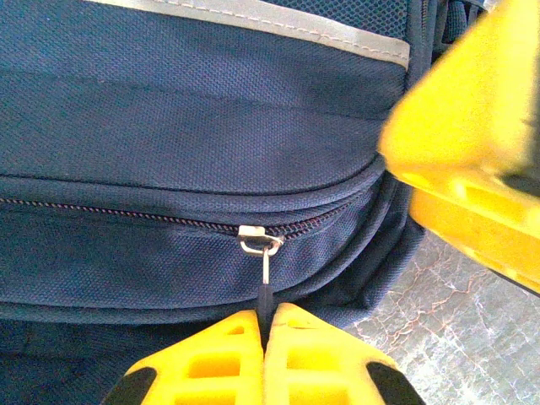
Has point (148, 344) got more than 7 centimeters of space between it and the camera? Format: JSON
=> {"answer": true}
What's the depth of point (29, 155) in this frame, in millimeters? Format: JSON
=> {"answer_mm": 92}
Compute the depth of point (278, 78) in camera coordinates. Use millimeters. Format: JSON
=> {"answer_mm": 103}
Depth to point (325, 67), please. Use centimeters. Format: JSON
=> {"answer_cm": 10.4}
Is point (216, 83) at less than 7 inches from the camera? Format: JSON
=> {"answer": true}
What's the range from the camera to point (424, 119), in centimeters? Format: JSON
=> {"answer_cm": 6.3}
